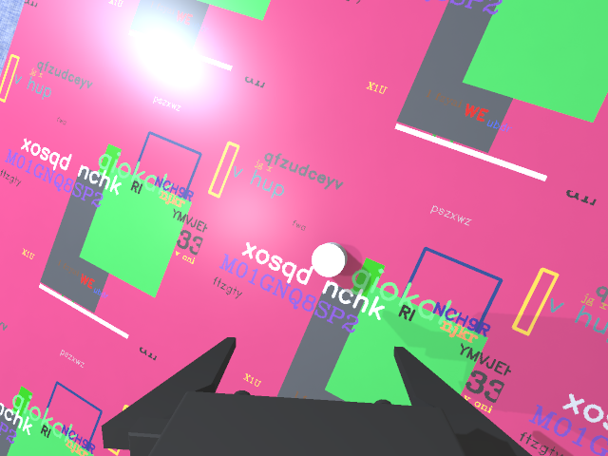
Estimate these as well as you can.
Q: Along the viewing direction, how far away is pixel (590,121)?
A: 22.0cm
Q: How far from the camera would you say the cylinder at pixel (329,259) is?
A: 23.4cm
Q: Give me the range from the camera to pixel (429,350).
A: 24.1cm
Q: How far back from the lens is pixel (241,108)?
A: 27.4cm
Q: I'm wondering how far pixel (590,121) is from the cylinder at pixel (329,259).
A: 20.5cm
